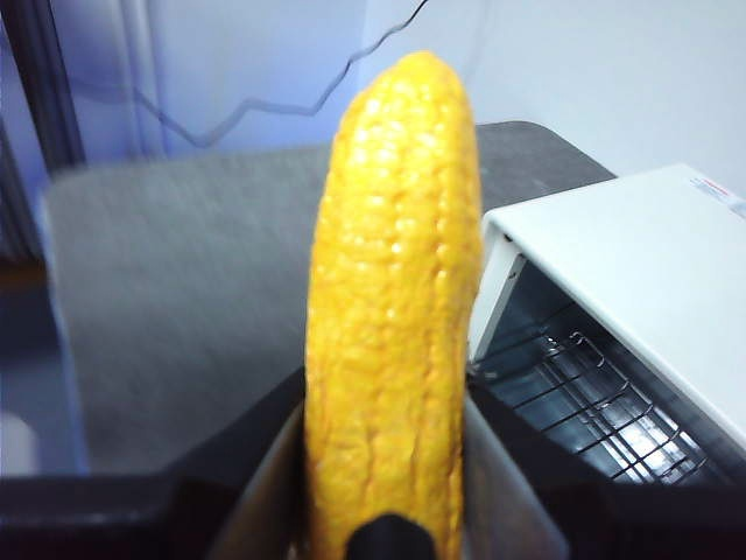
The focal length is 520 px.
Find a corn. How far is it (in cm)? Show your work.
Pixel: (394, 314)
Opposite edges: (377, 518), (412, 54)
Span in pixels = √((412 − 377)² + (518 − 54)²) = 465 px
Real span ≈ 8.7 cm
Depth = focal length × real span ÷ span in pixels = 520 × 8.7 ÷ 465 = 9.7 cm
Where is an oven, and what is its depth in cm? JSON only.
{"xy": [652, 281], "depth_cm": 29.5}
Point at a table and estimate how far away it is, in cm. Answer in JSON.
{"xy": [176, 305], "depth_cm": 49.4}
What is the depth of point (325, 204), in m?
0.099
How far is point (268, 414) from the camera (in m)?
0.100
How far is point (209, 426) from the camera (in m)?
0.407
